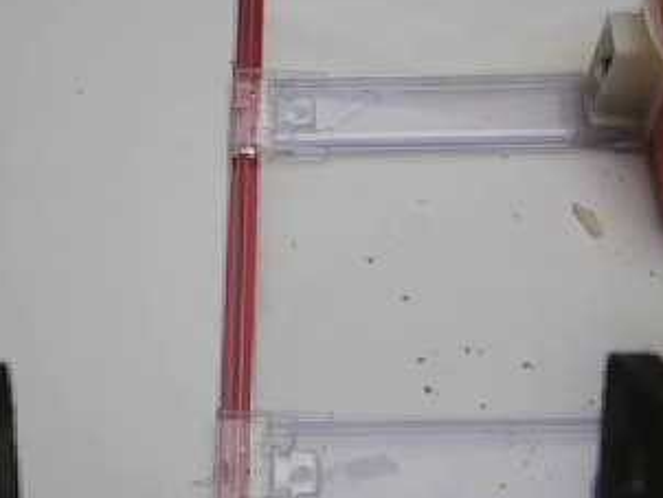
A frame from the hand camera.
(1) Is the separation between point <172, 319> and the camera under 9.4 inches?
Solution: No
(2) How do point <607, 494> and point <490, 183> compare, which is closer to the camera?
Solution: Point <607, 494>
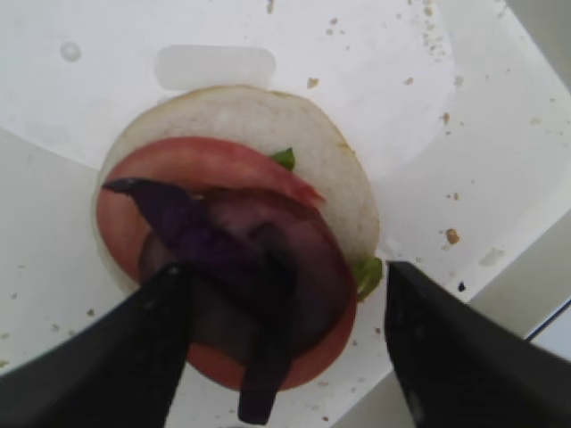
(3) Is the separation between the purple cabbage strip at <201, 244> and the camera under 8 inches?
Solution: Yes
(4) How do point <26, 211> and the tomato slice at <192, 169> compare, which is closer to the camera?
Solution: The tomato slice at <192, 169>
